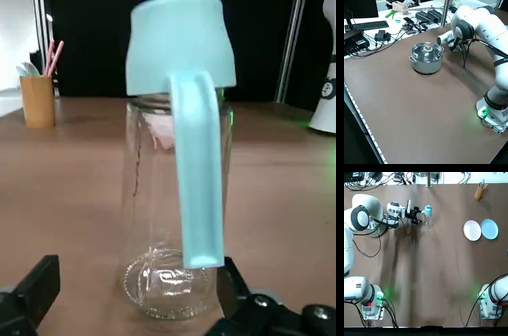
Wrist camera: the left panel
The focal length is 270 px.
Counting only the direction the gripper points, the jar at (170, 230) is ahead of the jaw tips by 2.6 cm.
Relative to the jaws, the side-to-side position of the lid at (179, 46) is 2.1 cm to the right.
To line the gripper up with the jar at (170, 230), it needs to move 1.8 cm to the right.
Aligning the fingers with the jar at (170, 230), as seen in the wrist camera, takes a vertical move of 0.8 cm up.
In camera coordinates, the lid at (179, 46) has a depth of 13.5 cm.
